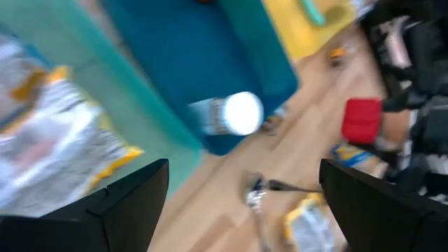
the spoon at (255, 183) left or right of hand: right
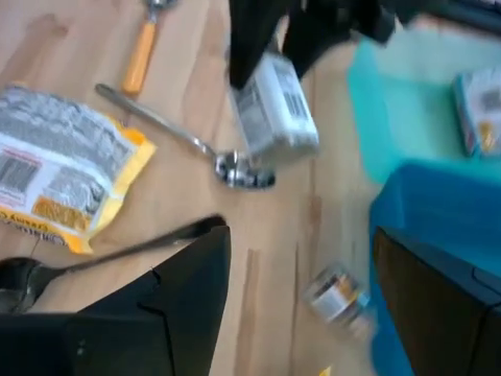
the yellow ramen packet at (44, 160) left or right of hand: left
